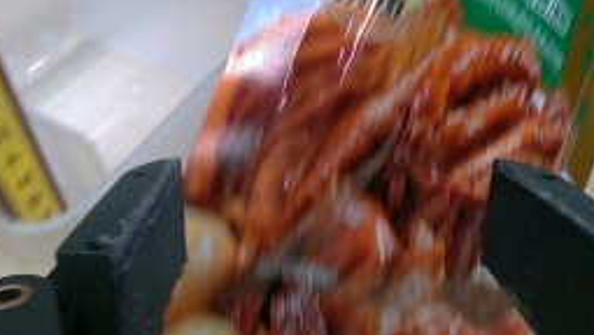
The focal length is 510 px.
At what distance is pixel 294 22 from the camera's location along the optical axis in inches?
5.41

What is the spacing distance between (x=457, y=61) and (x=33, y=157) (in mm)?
155

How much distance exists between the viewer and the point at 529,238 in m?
0.084

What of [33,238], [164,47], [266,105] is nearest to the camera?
[266,105]

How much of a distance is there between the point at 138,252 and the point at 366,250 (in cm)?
8.7

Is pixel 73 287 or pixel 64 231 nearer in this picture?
pixel 73 287

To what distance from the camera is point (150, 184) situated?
8.6 centimetres

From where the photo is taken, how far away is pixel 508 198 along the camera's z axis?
9.0cm

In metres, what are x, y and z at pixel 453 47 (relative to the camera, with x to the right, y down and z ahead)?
(0.045, -0.035, 0.147)

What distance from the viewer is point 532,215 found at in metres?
0.083

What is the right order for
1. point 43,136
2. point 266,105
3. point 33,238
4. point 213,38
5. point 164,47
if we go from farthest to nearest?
point 164,47 → point 213,38 → point 43,136 → point 33,238 → point 266,105

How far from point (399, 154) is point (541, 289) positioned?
69 millimetres

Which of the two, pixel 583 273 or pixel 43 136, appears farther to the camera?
pixel 43 136

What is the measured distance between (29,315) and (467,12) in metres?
0.135

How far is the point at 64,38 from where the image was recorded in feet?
1.009

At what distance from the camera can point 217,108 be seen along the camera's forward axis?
137 millimetres

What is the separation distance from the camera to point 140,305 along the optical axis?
0.247 feet

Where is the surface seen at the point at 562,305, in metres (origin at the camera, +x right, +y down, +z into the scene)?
(0.040, 0.021, 0.076)

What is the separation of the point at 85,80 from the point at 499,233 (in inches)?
10.39

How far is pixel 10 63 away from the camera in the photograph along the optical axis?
28.1 centimetres

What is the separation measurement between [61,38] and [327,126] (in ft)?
0.773

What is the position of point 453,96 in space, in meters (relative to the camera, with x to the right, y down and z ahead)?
(0.046, -0.021, 0.149)

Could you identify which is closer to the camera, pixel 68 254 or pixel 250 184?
pixel 68 254
